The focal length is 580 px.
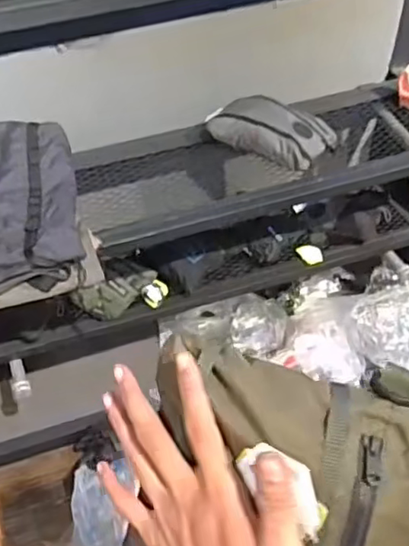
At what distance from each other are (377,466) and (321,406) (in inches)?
1.77

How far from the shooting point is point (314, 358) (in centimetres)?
144.2

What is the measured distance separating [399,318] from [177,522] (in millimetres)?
1349

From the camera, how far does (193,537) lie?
1.078 feet

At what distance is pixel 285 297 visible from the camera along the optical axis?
5.813 ft

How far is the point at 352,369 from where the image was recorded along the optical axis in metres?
1.422

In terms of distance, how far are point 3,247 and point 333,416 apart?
0.815 m

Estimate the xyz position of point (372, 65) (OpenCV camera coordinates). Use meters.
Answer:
(0.422, -0.516, 1.552)

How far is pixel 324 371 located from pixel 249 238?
37.8cm

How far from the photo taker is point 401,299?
1.587m

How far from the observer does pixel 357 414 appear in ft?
1.097

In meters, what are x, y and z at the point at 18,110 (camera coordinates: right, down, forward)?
(-0.435, -0.370, 1.394)

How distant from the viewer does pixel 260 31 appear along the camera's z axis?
1.502 metres

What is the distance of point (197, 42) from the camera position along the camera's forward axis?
1.504 meters

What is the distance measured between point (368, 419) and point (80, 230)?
0.834 meters

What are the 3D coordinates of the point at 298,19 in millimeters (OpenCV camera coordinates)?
(227, -605, 1491)

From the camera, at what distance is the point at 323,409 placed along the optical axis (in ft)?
1.107
